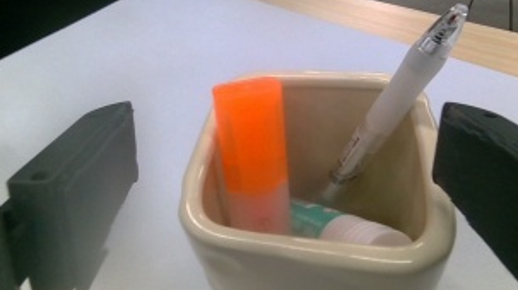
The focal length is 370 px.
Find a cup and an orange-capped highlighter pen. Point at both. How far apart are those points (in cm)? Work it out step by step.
Cup: at (262, 266), depth ≈ 10.2 cm
Orange-capped highlighter pen: at (247, 99), depth ≈ 12.6 cm
Gap in the image plane ≈ 4.6 cm
Depth gap = 12.6 - 10.2 = 2.4 cm
Total distance = sqrt(gap in the image plane^2 + depth gap^2) = sqrt(4.6^2 + 2.4^2) = 5.2 cm
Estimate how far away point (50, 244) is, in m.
0.06
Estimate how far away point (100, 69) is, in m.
0.38
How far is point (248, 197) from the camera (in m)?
0.14
